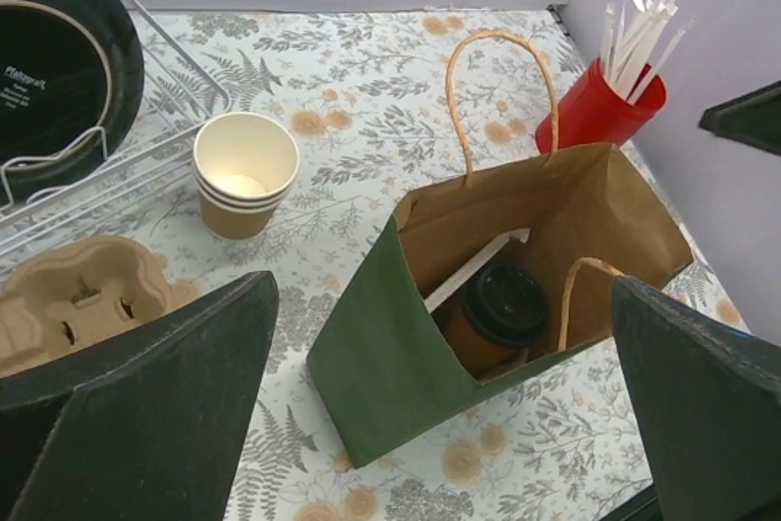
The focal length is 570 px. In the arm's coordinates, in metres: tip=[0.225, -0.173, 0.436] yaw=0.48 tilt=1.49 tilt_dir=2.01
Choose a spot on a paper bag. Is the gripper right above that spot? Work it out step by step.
Paper bag: pixel (391, 380)
Going straight down, the gripper lands at: (237, 504)
Offset right in the picture ≈ 0.065 m
Offset up in the picture ≈ 0.056 m
Picture right, in the arm's axes = (cos(yaw), sin(yaw)) = (cos(0.48), sin(0.48)) = (0.887, 0.462)
Picture up, in the arm's axes = (-sin(yaw), cos(yaw)) = (-0.462, 0.887)
Move = offset right × picture right + offset up × picture up = 0.065 × (0.887, 0.462) + 0.056 × (-0.462, 0.887) = (0.032, 0.080) m
Target = tip + move = (0.225, -0.173) + (0.032, 0.080) = (0.257, -0.093) m
Length of the move = √(0.032² + 0.080²) = 0.086 m
Lined up (within 0.02 m)? 0.086 ≥ 0.02, so no
